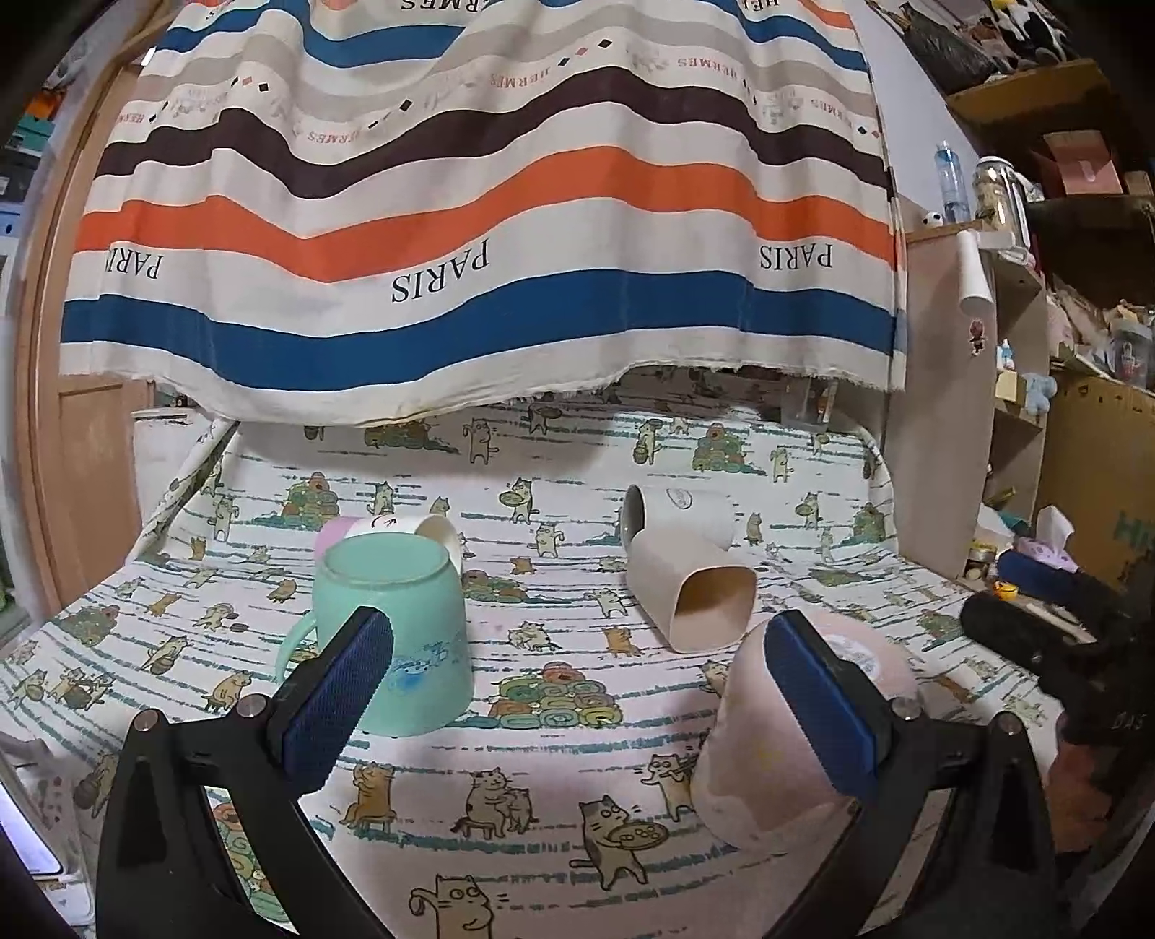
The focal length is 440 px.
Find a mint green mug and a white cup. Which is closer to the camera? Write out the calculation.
Mint green mug: at (398, 575), depth ≈ 19.7 cm
White cup: at (707, 513), depth ≈ 45.7 cm
Compare the depths: 19.7 < 45.7
Closer to the camera: mint green mug
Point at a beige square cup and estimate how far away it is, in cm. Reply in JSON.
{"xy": [676, 565], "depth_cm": 30.3}
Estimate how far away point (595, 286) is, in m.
0.385
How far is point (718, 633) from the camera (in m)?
0.321
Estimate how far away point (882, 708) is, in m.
0.061
